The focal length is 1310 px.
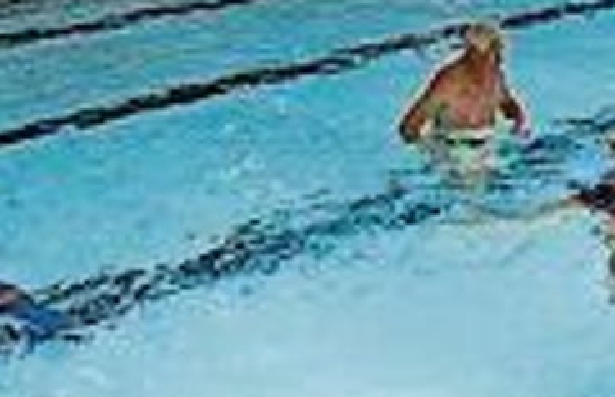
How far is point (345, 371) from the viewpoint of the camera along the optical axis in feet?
12.6

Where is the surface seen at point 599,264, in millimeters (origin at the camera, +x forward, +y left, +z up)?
(4459, -1006, -229)

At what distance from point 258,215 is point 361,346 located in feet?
3.39

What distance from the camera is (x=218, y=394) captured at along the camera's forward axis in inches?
145

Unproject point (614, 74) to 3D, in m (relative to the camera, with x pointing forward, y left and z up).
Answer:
(6.67, -1.58, 0.64)

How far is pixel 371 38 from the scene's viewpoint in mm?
7262

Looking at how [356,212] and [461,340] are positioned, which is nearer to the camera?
[461,340]

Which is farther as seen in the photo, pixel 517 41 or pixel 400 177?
pixel 517 41

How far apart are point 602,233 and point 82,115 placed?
98.7 inches

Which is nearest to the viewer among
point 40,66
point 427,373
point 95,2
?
point 427,373

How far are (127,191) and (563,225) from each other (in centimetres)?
169

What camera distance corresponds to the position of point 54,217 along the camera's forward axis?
4888 mm

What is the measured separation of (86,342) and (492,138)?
6.90 feet

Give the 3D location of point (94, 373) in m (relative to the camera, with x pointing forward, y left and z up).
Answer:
(3.80, 0.61, -0.50)

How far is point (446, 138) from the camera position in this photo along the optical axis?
526cm

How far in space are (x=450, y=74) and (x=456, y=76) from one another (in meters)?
0.03

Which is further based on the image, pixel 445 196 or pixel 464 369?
pixel 445 196

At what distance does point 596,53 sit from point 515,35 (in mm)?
538

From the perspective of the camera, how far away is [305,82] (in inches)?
255

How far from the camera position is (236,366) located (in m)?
3.84

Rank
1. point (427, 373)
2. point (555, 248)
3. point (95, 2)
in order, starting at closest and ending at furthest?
1. point (427, 373)
2. point (555, 248)
3. point (95, 2)

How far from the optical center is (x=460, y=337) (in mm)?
4000

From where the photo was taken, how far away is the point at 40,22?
24.5ft
